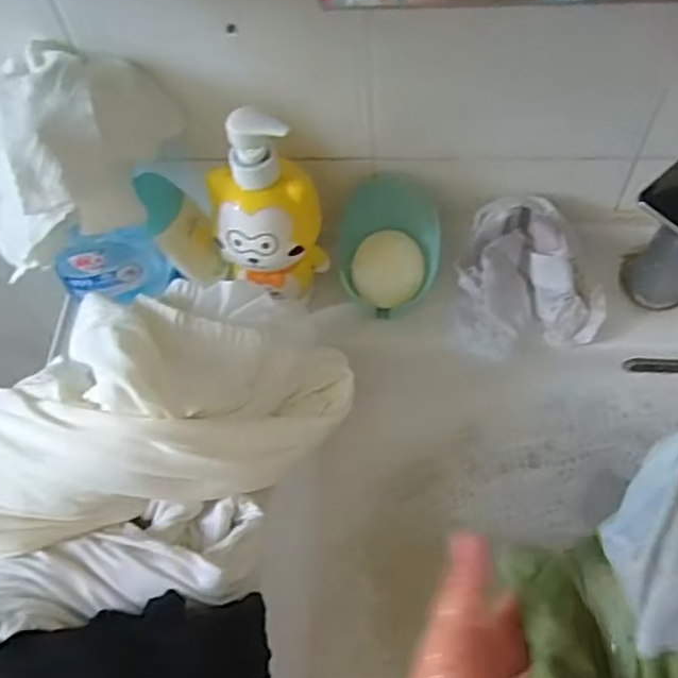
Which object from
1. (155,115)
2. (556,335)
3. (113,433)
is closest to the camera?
(113,433)

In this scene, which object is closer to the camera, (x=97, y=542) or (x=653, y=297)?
(x=97, y=542)

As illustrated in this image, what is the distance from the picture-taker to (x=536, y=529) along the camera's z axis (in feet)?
1.83

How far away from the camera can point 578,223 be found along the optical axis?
58.1 centimetres

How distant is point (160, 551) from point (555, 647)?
239mm

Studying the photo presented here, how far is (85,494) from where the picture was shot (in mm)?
443

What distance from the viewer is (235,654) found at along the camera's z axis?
433mm

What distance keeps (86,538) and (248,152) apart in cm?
27.1

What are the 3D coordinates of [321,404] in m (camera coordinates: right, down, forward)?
(-0.012, 0.046, 0.495)

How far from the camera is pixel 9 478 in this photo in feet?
1.48

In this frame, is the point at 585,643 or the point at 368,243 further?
the point at 368,243

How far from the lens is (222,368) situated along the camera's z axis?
1.469 feet

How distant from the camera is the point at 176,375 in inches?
16.81

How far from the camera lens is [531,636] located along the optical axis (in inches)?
13.99

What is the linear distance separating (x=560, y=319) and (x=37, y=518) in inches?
15.91

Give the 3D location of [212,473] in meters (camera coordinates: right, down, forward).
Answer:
(-0.081, 0.086, 0.449)

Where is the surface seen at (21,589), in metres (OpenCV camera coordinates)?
(-0.190, 0.150, 0.423)

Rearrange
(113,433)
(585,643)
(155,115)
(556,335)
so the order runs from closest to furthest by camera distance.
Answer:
(585,643) < (113,433) < (155,115) < (556,335)

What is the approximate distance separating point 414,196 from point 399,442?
205 mm

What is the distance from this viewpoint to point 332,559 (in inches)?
21.19

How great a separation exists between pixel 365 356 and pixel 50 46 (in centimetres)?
32.4

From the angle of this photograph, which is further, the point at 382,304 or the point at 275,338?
the point at 382,304

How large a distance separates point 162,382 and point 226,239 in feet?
0.42
